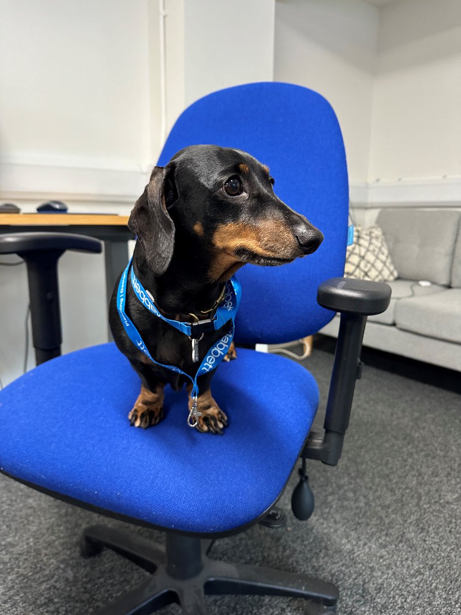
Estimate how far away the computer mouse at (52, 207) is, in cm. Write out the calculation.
Opposite edges: (36, 208), (68, 207)
Real size ≈ 10.3 cm
Apparent size = √((68 - 36)² + (208 - 207)²) = 32 px
Focal length ≈ 410 px
Depth = focal length × real size / apparent size = 410 × 10.3 / 32 = 132.0 cm
